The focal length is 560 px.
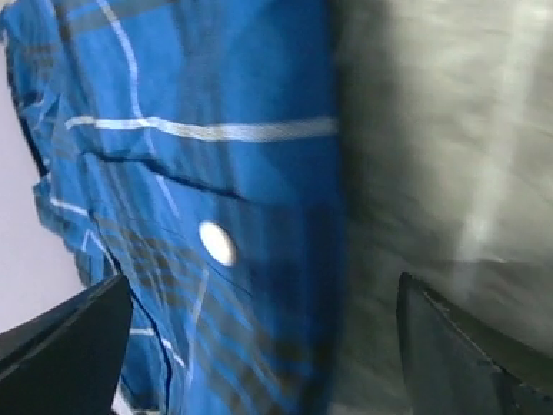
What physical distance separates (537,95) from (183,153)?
10.0 cm

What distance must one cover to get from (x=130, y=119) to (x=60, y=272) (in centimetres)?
62.7

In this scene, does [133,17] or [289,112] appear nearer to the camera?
[289,112]

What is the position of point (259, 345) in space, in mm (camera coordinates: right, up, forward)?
(-5, -38, 153)

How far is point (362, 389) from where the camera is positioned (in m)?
0.188

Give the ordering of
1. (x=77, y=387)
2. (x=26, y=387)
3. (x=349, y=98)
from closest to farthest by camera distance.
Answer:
(x=26, y=387), (x=77, y=387), (x=349, y=98)

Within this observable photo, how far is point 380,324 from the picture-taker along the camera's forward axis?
0.165m

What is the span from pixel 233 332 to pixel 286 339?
0.079 feet

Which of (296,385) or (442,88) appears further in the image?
(296,385)

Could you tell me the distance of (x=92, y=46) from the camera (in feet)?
0.709

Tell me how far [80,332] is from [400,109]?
8.4 cm

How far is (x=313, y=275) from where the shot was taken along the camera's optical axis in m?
0.138

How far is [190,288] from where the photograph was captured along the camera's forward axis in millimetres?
204

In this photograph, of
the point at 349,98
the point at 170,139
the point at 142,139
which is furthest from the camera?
the point at 142,139

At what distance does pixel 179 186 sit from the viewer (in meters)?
0.174

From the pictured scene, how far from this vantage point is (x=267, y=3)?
0.120 metres

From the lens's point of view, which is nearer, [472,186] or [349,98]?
[472,186]

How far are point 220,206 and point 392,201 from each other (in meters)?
0.045

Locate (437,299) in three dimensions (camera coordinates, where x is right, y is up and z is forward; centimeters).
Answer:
(3.5, -2.0, 12.2)

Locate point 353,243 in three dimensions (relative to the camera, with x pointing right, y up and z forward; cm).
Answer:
(2.2, -1.1, 16.3)

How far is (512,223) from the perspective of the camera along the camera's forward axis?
112 mm

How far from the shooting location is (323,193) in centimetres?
13.2

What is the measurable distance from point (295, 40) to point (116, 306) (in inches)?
2.99
